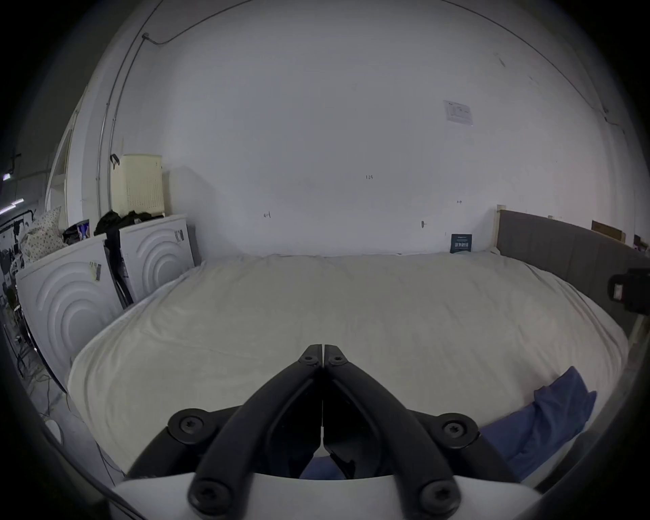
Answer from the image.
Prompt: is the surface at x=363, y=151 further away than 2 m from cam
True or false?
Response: false

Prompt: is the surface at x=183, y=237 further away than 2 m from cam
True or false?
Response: false

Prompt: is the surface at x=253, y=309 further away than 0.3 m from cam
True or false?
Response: true

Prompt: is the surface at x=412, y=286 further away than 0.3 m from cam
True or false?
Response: true

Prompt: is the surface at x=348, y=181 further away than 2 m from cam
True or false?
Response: false

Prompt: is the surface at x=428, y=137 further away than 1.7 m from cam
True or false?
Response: false

